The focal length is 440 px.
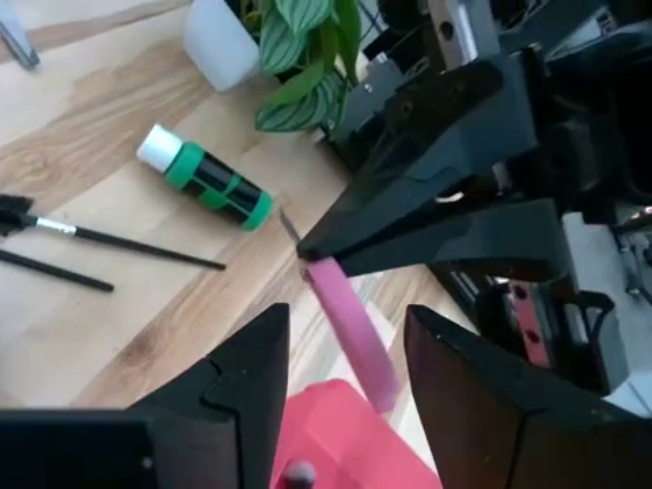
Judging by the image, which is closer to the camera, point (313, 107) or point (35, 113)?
point (35, 113)

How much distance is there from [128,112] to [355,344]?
0.905 feet

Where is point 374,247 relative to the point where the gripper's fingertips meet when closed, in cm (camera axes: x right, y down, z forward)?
(0.8, -1.8, 2.4)

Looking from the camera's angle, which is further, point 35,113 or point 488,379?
point 35,113

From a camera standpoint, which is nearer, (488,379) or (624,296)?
(488,379)

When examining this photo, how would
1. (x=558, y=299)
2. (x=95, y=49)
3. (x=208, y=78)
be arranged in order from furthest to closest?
(x=208, y=78) → (x=95, y=49) → (x=558, y=299)

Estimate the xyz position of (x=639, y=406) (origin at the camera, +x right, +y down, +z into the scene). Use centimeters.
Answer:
(226.6, 117.7, 326.2)

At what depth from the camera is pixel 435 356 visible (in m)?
0.085

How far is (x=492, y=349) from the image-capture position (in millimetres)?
79

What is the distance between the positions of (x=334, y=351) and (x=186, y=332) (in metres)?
0.133

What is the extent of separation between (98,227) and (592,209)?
26.3 cm

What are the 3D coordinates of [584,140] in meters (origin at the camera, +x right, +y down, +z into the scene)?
(0.082, -0.033, 0.143)

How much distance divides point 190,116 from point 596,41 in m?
0.287

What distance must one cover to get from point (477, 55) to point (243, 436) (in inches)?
5.69

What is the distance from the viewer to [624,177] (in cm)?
14.9

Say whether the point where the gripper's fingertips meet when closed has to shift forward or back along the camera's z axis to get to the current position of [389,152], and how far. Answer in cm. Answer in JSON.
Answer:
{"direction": "forward", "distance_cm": 5.1}

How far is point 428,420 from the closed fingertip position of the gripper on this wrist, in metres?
0.030

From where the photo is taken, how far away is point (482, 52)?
154 millimetres

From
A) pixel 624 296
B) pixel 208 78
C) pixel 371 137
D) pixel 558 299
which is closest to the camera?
pixel 558 299

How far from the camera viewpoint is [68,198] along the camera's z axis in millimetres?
265

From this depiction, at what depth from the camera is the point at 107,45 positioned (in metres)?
0.322

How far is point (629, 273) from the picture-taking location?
168.87 inches

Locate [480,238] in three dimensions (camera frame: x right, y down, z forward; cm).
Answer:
(4.9, -0.2, 14.4)

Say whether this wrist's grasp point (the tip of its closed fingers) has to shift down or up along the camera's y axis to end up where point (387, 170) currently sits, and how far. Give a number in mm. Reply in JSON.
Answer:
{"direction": "up", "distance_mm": 44}

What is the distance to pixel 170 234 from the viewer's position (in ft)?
0.995

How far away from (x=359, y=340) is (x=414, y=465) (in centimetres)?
22.3

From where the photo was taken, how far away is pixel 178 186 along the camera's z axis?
30.6 centimetres
